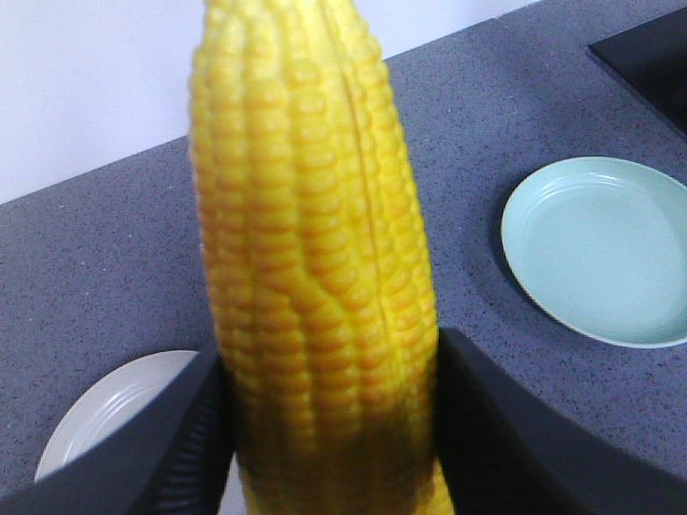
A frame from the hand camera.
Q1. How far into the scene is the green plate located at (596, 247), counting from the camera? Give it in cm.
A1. approx. 48.3 cm

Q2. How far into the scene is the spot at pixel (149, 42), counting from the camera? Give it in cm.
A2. approx. 50.1 cm

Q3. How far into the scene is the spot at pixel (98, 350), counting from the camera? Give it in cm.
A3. approx. 47.2 cm

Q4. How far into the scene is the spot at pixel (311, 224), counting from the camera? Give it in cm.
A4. approx. 8.6 cm

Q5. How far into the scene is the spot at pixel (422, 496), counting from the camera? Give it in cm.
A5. approx. 10.4 cm

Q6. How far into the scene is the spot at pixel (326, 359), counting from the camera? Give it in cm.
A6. approx. 9.0 cm

